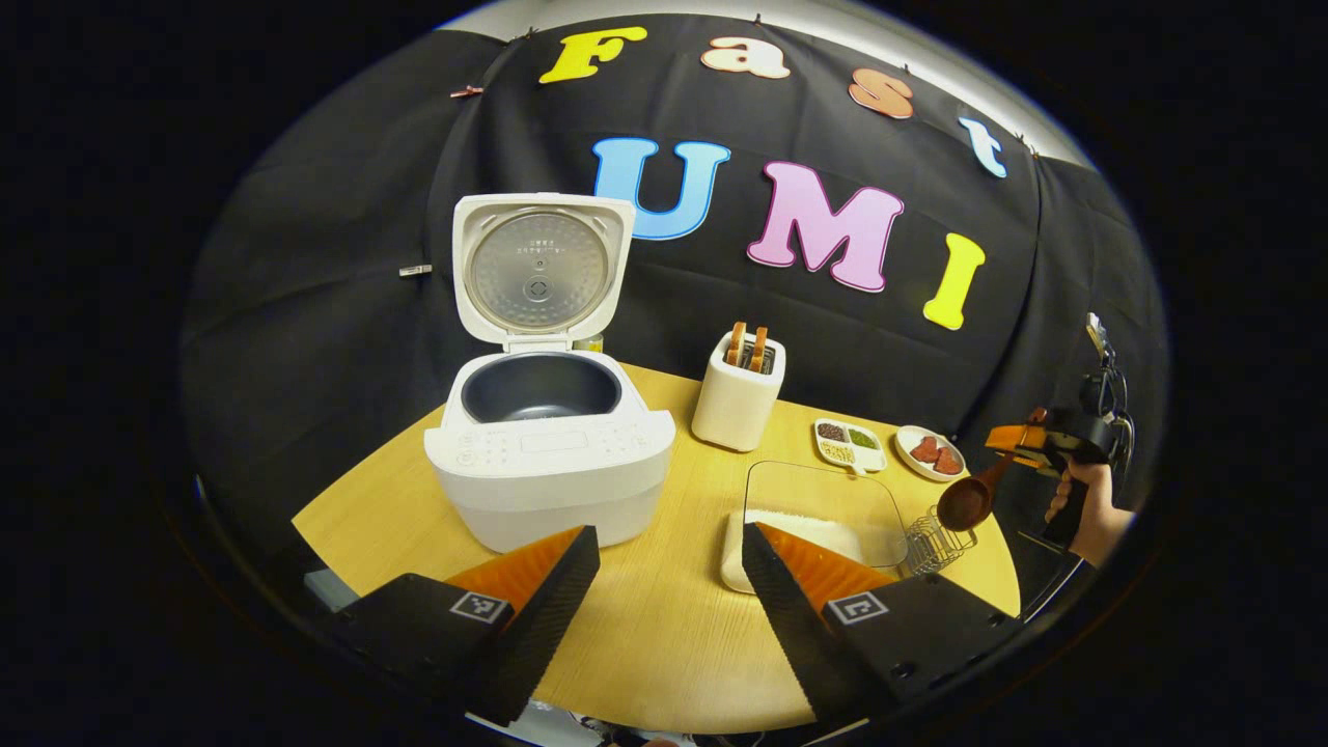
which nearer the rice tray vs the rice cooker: The rice cooker
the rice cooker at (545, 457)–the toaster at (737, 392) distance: 342 millimeters
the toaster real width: 124 millimeters
